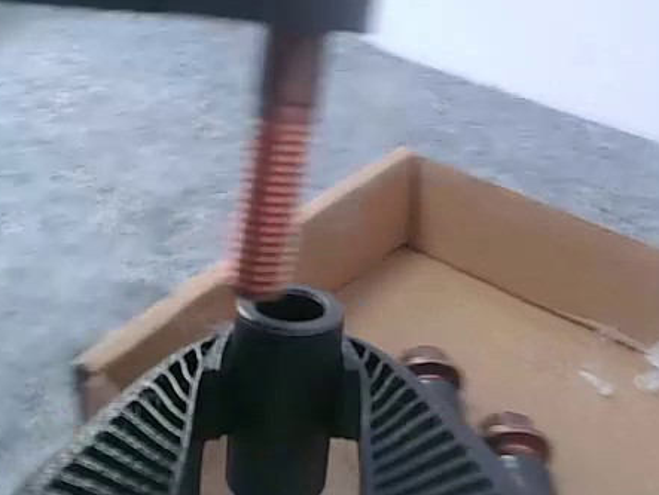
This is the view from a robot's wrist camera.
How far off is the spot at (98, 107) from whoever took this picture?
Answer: 33.8 cm
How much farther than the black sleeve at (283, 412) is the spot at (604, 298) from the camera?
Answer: 11.7 cm
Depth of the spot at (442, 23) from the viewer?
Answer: 40.7 cm
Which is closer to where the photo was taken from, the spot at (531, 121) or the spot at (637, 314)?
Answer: the spot at (637, 314)
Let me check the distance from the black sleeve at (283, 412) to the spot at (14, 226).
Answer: 18.9 cm
